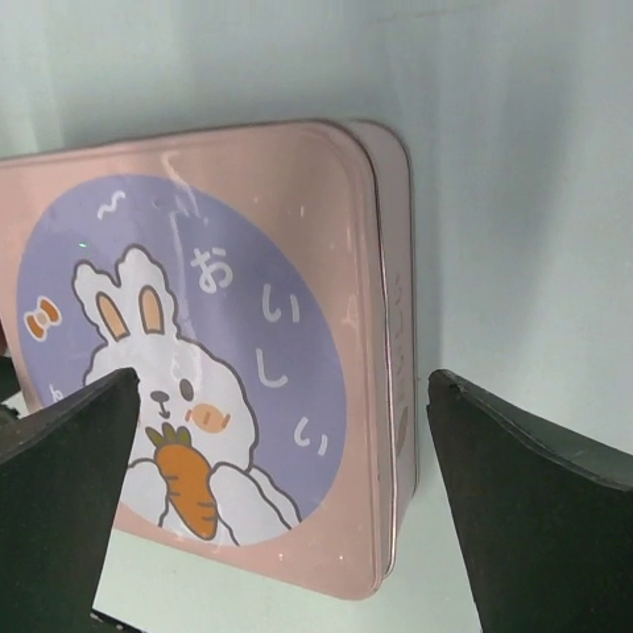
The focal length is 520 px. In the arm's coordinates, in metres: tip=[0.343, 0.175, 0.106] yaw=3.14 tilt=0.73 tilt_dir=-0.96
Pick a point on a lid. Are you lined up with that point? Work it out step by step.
Lid: pixel (202, 344)
Spot straight below the gripper: (323, 345)
Offset right in the picture ≈ -0.050 m
Offset up in the picture ≈ -0.008 m
Picture right, in the arm's axes = (cos(yaw), sin(yaw)) = (cos(3.14), sin(3.14)) = (-1.000, 0.002)
Picture up, in the arm's axes = (-sin(yaw), cos(yaw)) = (-0.002, -1.000)
Move = offset right × picture right + offset up × picture up = -0.050 × (-1.000, 0.002) + (-0.008) × (-0.002, -1.000) = (0.050, 0.008) m
Target = tip + move = (0.343, 0.175) + (0.050, 0.008) = (0.393, 0.183) m
Distance to move = √(0.050² + 0.008²) = 0.051 m
Lined up (within 0.02 m)? 0.051 ≥ 0.02, so no
